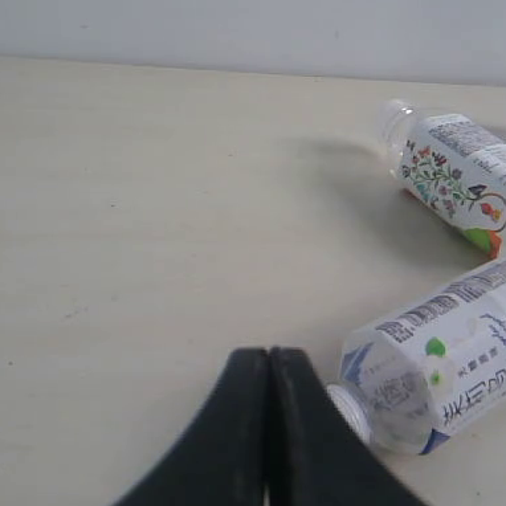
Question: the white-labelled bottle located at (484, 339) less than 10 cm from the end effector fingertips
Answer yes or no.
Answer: No

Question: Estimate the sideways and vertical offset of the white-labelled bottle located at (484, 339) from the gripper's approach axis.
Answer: Right by 10.0 cm; down by 8.8 cm

